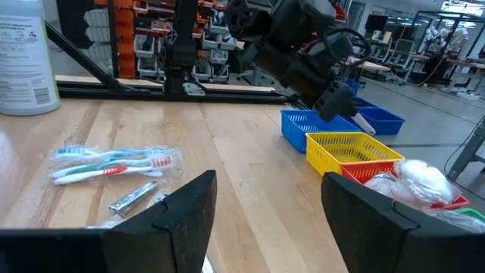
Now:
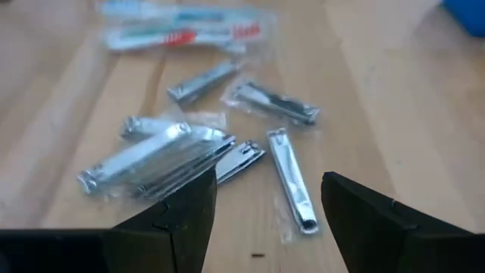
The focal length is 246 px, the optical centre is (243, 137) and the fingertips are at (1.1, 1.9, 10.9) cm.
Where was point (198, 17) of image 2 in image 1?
[127, 155]
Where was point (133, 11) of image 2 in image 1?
[78, 156]
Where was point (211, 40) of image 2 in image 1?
[137, 169]
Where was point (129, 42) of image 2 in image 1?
[75, 176]
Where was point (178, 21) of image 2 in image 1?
[113, 159]
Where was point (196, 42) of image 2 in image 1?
[127, 172]
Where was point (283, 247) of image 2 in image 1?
out of view
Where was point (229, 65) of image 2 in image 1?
[152, 184]
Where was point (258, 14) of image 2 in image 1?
[169, 151]
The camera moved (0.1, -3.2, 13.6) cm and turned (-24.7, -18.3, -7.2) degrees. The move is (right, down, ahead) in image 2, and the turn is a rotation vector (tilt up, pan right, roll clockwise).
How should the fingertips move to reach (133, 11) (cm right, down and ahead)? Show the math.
Match in image 1: (78, 156)
Lens distortion: small
With the camera's turn undone = (78, 156) rotated by (24.7, 18.3, 7.2) degrees = (173, 35)
Shift in x = 173 - 133 = 40 px
Pixels from centre = 173 - 243 = -70 px
Depth = (focal length * move right - pixels from centre * move ahead) / shift = (246 * 0.1 - (-70) * 13.6) / 40 = (24.6 - (-952)) / 40 = 976.6 / 40 = 24.4 cm
Right of the camera: about -11.1 cm
Down from the camera: about -12.7 cm
Offset = (right, down, depth) - fingertips = (-11.1, -12.7, 24.4) - (1.1, 1.9, 10.9) = (-12.2, -14.6, 13.5) cm
Between the fingers? no
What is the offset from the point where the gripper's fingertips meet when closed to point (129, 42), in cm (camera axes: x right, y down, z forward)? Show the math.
Match in image 1: (75, 176)
Lens distortion: small
With the camera's turn undone = (75, 176) rotated by (24.7, 18.3, 7.2) degrees = (172, 55)
Shift in x = 172 - 129 = 43 px
Pixels from centre = 172 - 243 = -71 px
Depth = (focal length * move right - pixels from centre * move ahead) / shift = (246 * 0.1 - (-71) * 13.6) / 43 = (24.6 - (-965.6)) / 43 = 990.2 / 43 = 23.0 cm
Right of the camera: about -10.8 cm
Down from the camera: about -9.0 cm
Offset = (right, down, depth) - fingertips = (-10.8, -9.0, 23.0) - (1.1, 1.9, 10.9) = (-11.9, -10.9, 12.1) cm
Between the fingers? no
